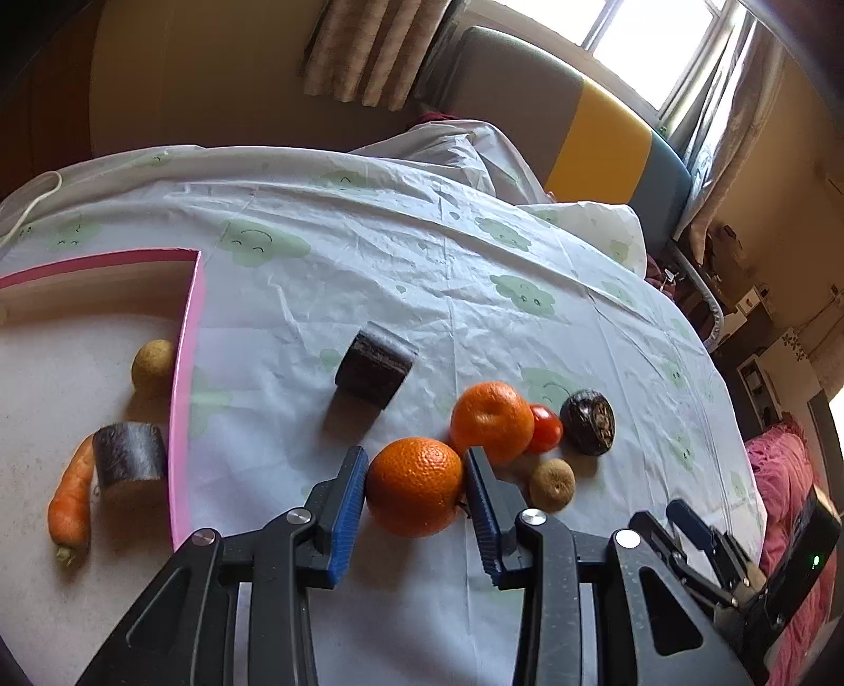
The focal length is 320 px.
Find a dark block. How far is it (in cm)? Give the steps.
Location: (376, 372)
Opposite edges: (347, 351), (403, 381)
Size in the image = √((403 − 347)² + (381 − 351)²) = 64 px
True size ≈ 2.7 cm
Depth = focal length × true size ÷ size in the image = 320 × 2.7 ÷ 64 = 13.5 cm
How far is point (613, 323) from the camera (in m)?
0.30
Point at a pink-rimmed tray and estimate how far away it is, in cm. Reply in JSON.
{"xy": [182, 422], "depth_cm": 10.4}
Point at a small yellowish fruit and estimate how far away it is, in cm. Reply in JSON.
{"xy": [153, 364], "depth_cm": 10.2}
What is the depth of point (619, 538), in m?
0.06
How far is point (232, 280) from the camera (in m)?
0.17
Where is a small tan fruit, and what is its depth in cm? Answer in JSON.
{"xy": [553, 484], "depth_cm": 14.3}
